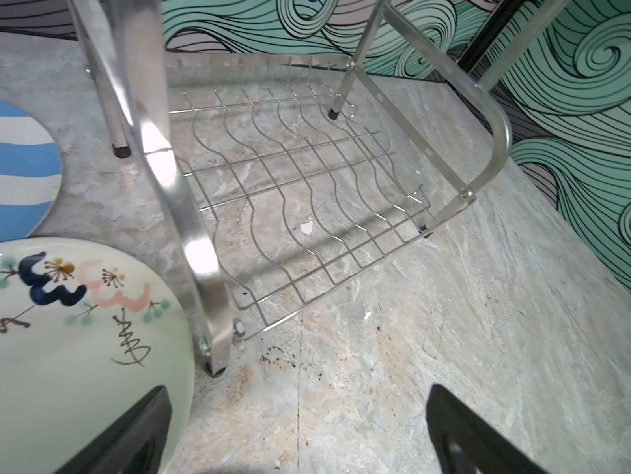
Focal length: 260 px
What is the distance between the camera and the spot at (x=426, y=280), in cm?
About 33.9 cm.
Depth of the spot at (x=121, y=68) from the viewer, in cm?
About 7.9 cm.
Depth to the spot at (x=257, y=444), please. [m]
About 0.191 m.
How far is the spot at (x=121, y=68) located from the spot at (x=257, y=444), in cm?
About 22.3 cm.
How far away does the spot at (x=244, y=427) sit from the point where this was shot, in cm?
About 19.4 cm.
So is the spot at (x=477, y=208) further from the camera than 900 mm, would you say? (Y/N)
N.
